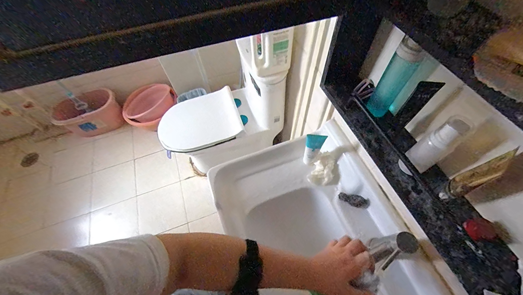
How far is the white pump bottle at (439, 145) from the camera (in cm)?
36.8
